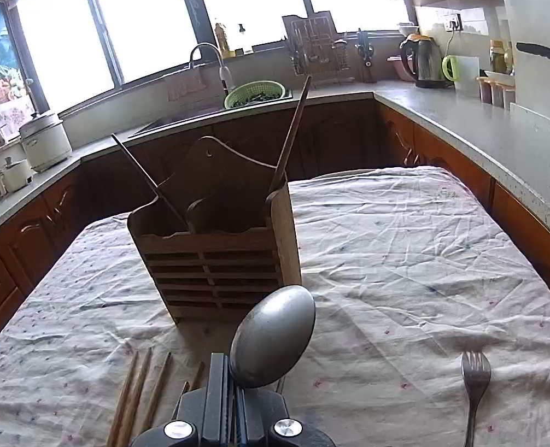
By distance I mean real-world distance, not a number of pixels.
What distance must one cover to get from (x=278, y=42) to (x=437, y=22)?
0.95m

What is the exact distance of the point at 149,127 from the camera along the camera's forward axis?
1.69 meters

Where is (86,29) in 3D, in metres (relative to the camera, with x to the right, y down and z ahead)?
(-1.235, -1.444, 1.824)

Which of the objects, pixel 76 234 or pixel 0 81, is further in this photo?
pixel 0 81

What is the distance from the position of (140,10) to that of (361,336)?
236.5cm

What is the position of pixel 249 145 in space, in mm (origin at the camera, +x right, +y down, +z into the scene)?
(-108, -350, 1471)

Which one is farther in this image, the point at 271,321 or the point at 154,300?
the point at 154,300

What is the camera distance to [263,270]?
30.1 centimetres

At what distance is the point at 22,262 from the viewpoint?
1044mm

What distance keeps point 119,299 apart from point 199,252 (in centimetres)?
19.9

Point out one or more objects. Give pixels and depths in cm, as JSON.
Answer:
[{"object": "fork", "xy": [473, 404], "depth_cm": 20.7}, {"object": "metal spoon", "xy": [275, 336], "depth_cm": 9.6}]

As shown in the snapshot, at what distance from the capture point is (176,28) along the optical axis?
1878 millimetres

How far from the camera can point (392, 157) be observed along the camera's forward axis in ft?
4.10

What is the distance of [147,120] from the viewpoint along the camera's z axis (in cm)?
196.4

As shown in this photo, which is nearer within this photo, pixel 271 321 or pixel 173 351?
pixel 271 321

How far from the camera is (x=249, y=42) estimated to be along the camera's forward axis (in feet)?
5.92

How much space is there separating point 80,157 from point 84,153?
10.3cm

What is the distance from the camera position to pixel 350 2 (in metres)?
1.75
